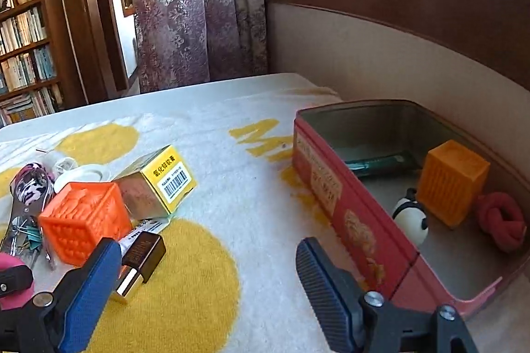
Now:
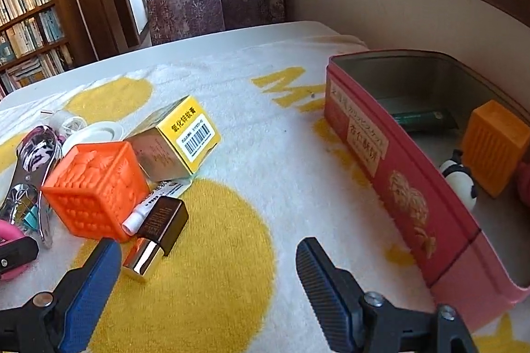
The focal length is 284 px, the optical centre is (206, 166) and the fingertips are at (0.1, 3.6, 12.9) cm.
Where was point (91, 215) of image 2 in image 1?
[81, 244]
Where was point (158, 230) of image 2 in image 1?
[138, 259]
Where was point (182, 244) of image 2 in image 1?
[159, 273]
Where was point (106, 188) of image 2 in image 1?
[95, 221]
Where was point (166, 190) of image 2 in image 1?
[147, 227]
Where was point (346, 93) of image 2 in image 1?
[309, 144]
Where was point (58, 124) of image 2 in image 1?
[51, 163]
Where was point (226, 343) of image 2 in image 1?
out of view
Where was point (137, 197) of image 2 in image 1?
[121, 231]
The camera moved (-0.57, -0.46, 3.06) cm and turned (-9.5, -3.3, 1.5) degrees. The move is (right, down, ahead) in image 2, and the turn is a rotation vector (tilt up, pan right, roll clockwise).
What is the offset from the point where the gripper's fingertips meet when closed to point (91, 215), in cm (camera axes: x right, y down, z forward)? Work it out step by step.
In image 1: (81, 244)
Lens distortion: too large to triangulate
Depth by eye ≈ 17.4 cm
Right of the camera ≈ -7.5 cm
Down from the camera ≈ 3.2 cm
From the fingertips = (right, down, depth) − fingertips = (-7.5, 3.2, 17.4) − (0.1, 3.6, 12.9) = (-7.6, -0.4, 4.5) cm
Is that point where the fingertips would close? no
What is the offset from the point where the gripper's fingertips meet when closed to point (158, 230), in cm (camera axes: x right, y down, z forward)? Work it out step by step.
In image 1: (138, 259)
Lens distortion: too large to triangulate
Depth by eye ≈ 16.9 cm
Right of the camera ≈ -3.0 cm
Down from the camera ≈ 3.9 cm
From the fingertips = (right, down, depth) − fingertips = (-3.0, 3.9, 16.9) − (0.1, 3.6, 12.9) = (-3.1, 0.3, 4.0) cm
Is that point where the fingertips would close? no
